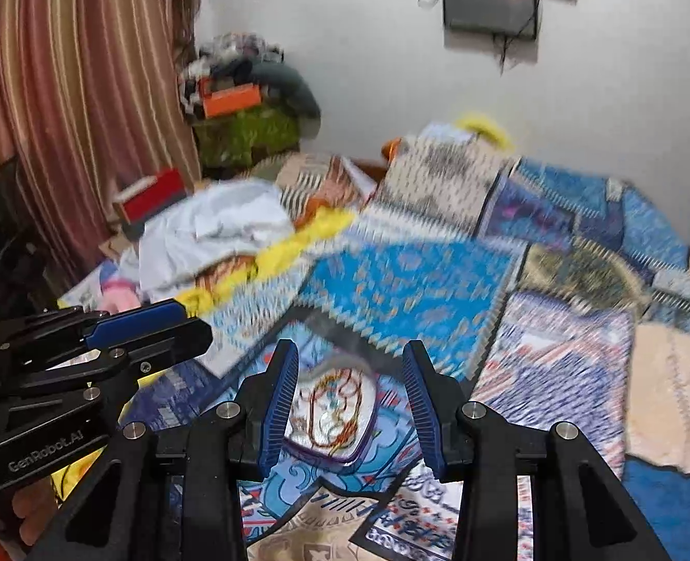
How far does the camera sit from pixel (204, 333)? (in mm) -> 141mm
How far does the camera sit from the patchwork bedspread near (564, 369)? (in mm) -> 228mm
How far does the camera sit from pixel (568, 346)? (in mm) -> 256mm
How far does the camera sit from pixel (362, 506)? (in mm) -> 170mm
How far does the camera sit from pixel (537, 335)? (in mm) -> 299mm
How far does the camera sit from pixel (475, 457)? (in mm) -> 62mm
